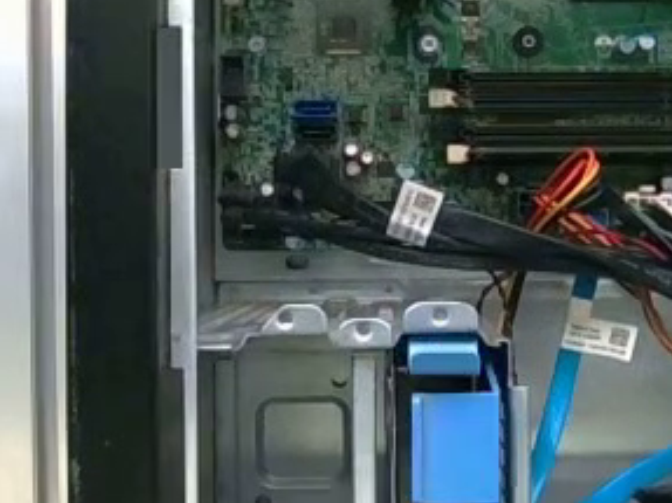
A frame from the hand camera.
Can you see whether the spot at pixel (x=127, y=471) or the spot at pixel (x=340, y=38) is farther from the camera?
The spot at pixel (x=340, y=38)

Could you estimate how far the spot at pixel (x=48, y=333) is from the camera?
384 millimeters

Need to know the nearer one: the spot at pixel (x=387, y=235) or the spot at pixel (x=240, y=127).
The spot at pixel (x=387, y=235)

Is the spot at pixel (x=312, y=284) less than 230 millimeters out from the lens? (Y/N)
N

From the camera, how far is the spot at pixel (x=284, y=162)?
324 millimeters

